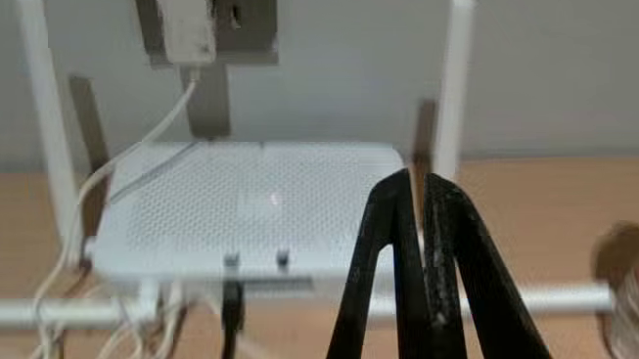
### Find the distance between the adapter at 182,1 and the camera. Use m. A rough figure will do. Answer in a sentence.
In this image, the depth of the adapter at 182,1 is roughly 0.38 m.

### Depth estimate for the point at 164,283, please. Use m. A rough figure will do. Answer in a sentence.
The estimated depth of the point at 164,283 from the camera is 0.44 m.

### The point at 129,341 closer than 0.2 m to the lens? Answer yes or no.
No.

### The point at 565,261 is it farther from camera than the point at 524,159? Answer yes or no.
No.

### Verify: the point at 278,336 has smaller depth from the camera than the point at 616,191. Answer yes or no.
Yes.

